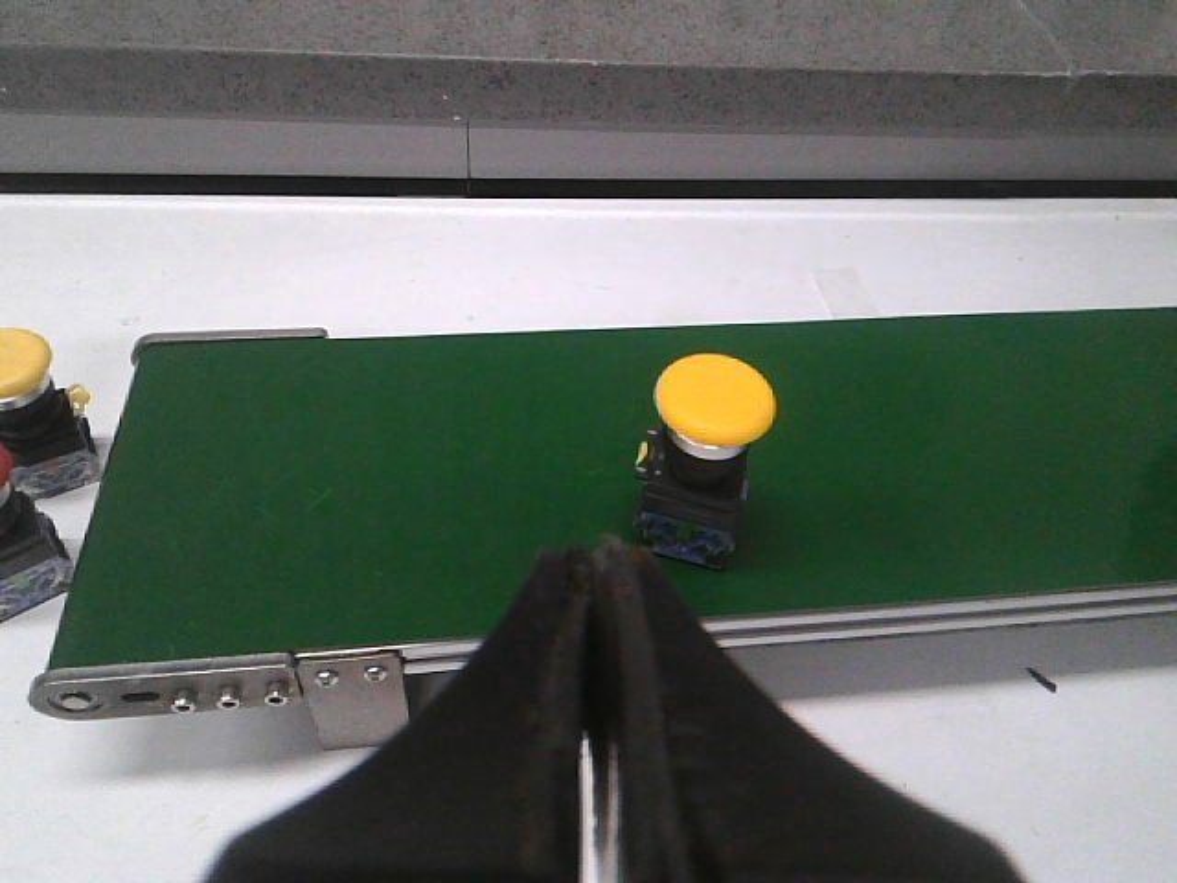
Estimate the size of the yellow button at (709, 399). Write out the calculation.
Physical span ≈ 3.8 cm
Endpoints: (655, 399), (773, 399)
Span in the image = 773 − 655 = 118 px
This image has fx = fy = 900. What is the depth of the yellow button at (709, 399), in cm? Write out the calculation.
Depth = focal length × physical span / span in the image = 900 × 3.8 / 118 = 29.0 cm
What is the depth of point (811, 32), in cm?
56.7
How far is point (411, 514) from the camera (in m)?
0.334
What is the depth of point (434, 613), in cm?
30.7
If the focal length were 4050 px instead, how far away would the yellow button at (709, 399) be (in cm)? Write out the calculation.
Depth = focal length × physical span / span in the image = 4050 × 3.8 / 118 = 130.4 cm
